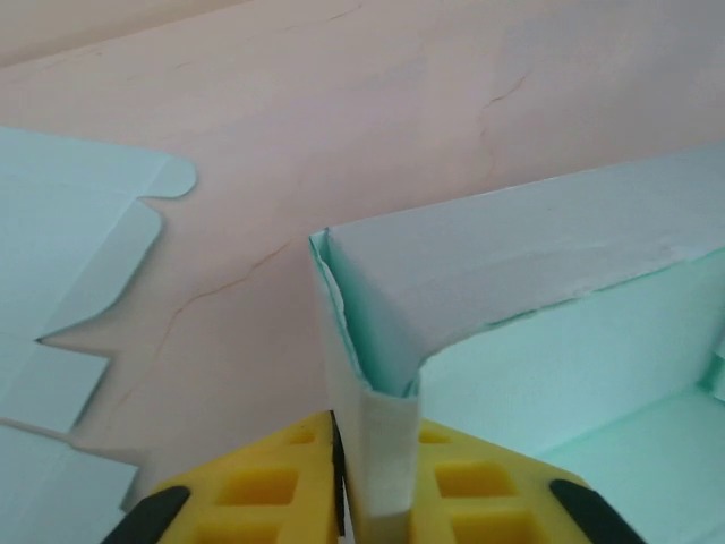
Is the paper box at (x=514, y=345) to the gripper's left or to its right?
right

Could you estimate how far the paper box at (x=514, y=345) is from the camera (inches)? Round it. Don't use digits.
five inches

